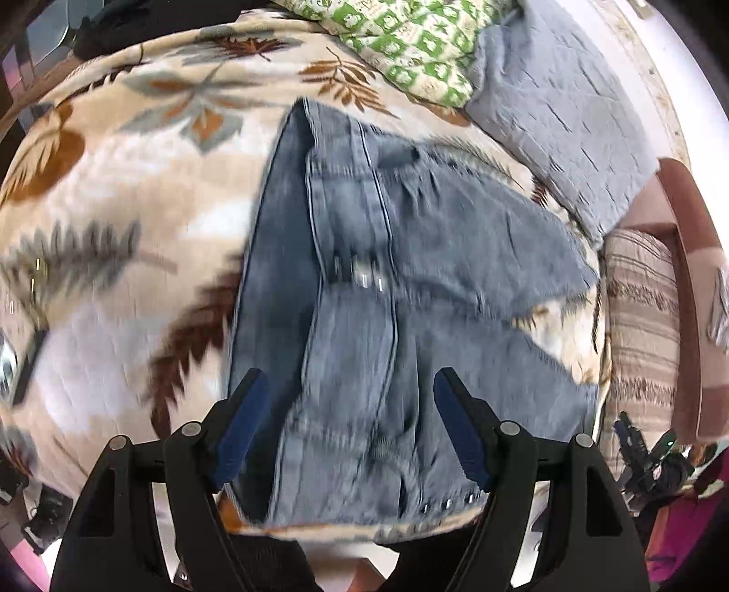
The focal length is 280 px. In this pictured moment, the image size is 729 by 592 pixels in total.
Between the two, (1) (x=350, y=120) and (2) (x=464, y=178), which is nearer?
(1) (x=350, y=120)

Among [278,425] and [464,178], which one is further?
[464,178]

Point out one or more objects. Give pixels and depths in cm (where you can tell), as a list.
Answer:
- green patterned cloth (410, 40)
- grey quilted pillow (561, 114)
- striped beige cushion (637, 319)
- leaf-patterned blanket (136, 181): 16.4 cm

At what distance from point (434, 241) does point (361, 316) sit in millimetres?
115

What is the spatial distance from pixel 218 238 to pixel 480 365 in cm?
26.1

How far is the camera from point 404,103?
33.1 centimetres

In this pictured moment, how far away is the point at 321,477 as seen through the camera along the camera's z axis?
0.159 meters

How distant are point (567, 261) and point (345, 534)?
1.650 ft

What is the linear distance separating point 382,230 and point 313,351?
0.118m

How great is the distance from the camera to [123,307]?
0.481 feet

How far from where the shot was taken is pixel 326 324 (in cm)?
18.9

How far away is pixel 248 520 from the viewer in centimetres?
15.4

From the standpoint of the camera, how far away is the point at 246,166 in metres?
0.209

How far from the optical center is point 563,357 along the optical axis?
1.228 ft

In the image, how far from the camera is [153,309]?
0.512 ft

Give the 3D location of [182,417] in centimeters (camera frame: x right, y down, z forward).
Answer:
(-11.0, 7.9, 15.0)

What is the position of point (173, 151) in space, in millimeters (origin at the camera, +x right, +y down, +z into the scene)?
(-152, -126, 182)

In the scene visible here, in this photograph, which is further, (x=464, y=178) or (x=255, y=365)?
(x=464, y=178)
